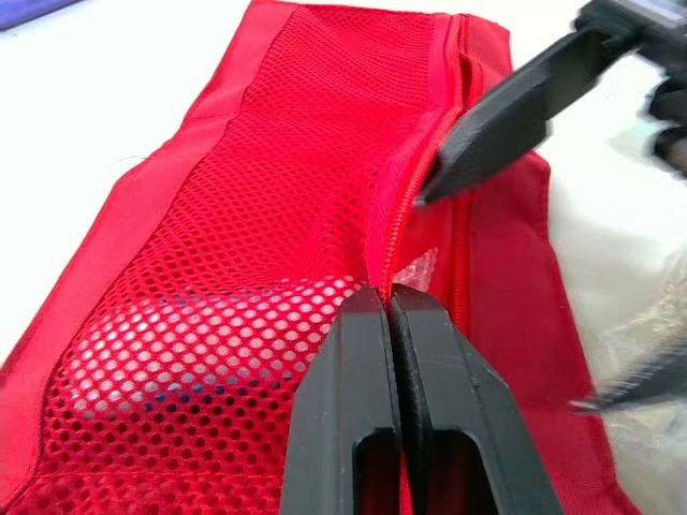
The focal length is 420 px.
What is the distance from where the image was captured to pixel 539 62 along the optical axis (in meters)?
0.130

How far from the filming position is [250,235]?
0.442 feet

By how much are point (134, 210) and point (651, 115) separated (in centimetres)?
18.2

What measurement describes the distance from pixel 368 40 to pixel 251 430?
0.654ft

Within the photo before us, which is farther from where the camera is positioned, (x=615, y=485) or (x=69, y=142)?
(x=69, y=142)

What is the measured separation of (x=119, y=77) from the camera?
24.5 cm

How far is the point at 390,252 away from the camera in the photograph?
0.097 meters

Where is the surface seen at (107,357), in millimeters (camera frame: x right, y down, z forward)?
(-59, 25, 104)

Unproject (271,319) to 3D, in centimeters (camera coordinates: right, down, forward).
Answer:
(-1.9, 1.5, 10.8)

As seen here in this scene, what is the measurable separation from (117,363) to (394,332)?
7.1 cm

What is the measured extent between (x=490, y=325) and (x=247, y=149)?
11.2 centimetres

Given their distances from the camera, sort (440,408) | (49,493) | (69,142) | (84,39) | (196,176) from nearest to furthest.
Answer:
(440,408)
(49,493)
(196,176)
(69,142)
(84,39)

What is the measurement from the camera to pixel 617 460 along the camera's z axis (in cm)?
11.7

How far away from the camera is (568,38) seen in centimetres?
13.3

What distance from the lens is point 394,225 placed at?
0.342 ft

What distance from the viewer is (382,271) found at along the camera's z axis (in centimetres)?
9.4

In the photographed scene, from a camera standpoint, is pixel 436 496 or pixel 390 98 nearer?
pixel 436 496

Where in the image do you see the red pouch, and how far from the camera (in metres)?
(268, 161), 0.161 metres
